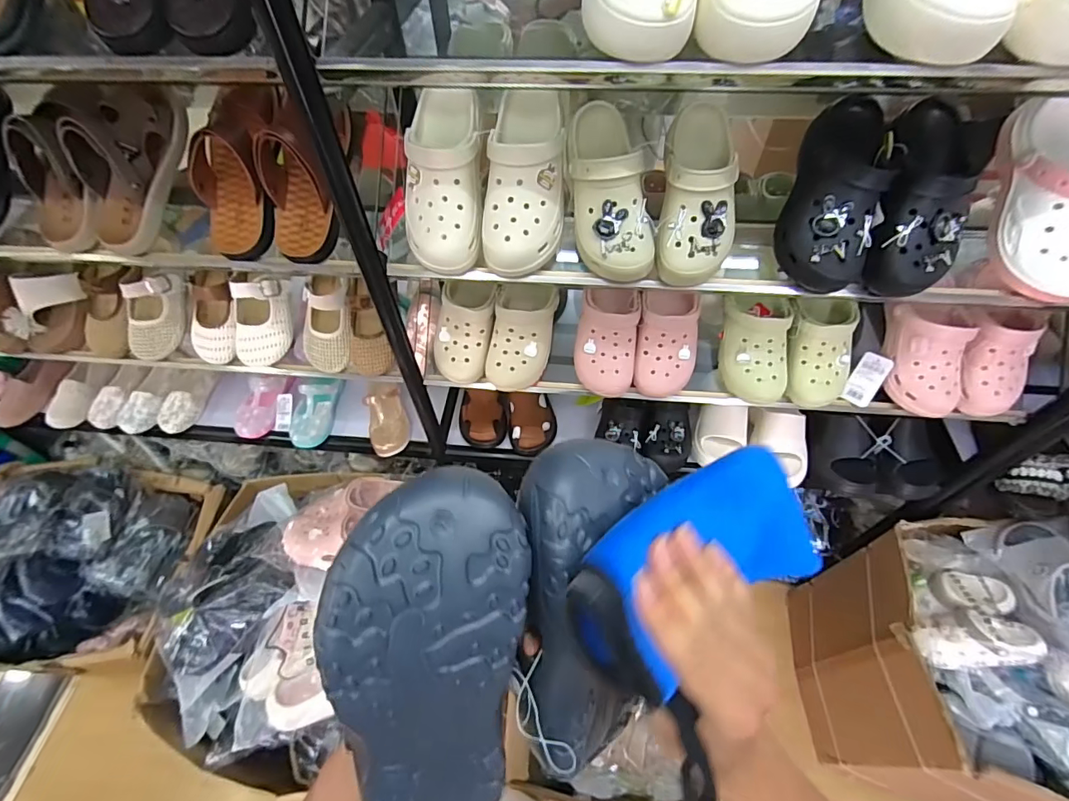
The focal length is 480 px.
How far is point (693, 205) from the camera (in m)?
0.580
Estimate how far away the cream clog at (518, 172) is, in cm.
65.2
